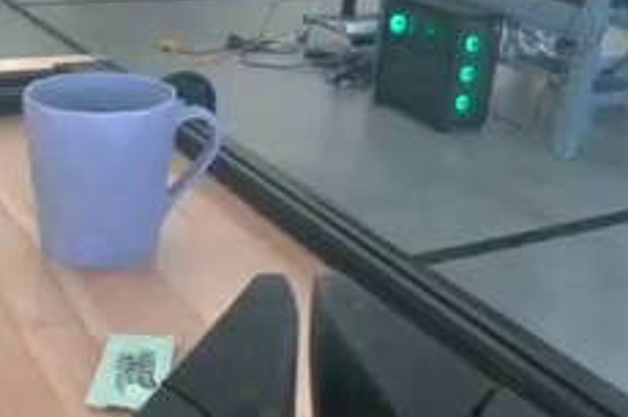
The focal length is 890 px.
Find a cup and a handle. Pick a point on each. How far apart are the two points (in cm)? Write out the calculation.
Cup: at (96, 224), depth ≈ 51.0 cm
Handle: at (195, 113), depth ≈ 54.3 cm
Offset across the image ≈ 8.7 cm
Depth offset = 54.3 - 51.0 = 3.3 cm
Straight-line distance = √(offset across the image² + depth offset²) = √(8.7² + 3.3²) = 9.3 cm
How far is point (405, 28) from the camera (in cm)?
358.9
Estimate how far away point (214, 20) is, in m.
4.533
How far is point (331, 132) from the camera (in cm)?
371.6
